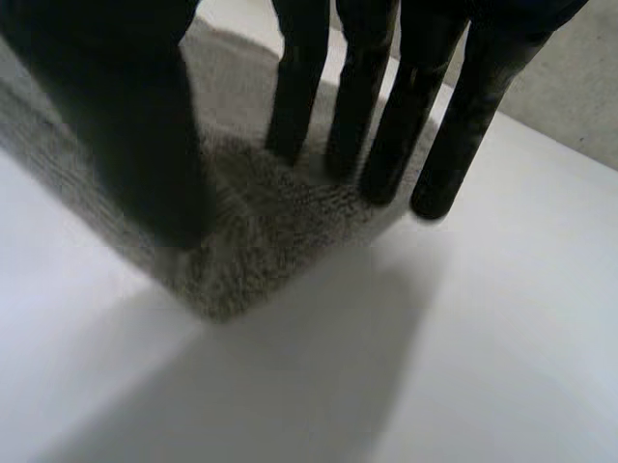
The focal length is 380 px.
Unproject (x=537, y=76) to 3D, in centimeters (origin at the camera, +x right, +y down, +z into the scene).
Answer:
(34.9, -22.9, 56.8)

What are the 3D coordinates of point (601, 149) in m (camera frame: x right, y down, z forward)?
(0.438, -0.116, 0.558)

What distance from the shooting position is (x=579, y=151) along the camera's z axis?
572 mm

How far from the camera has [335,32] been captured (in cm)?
70.5

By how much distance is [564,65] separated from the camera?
21.50 inches

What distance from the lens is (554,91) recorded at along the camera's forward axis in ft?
1.847

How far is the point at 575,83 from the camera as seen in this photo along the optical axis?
1.795 ft

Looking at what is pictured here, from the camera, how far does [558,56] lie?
1.791ft

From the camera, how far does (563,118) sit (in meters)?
0.569

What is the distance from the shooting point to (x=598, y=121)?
548mm

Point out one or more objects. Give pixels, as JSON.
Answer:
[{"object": "towel", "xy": [262, 221]}]

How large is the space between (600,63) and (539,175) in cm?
20.3
